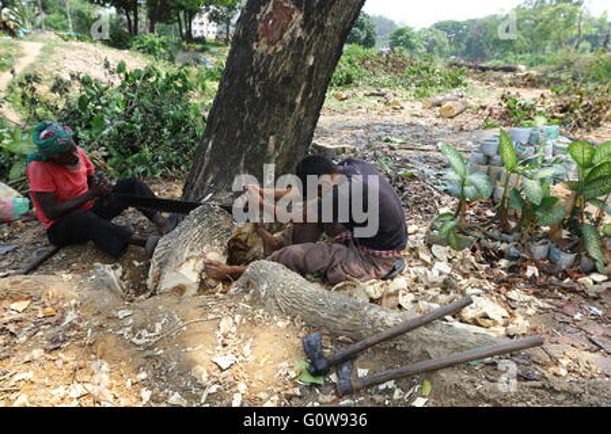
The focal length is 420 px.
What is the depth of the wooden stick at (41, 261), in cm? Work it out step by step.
Edge pixels: (22, 274), (58, 246)
True size ≈ 35.0 cm
Apparent size = √((58 − 22)² + (274 − 246)²) = 46 px
Depth = focal length × true size ÷ apparent size = 420 × 35.0 ÷ 46 = 319.6 cm
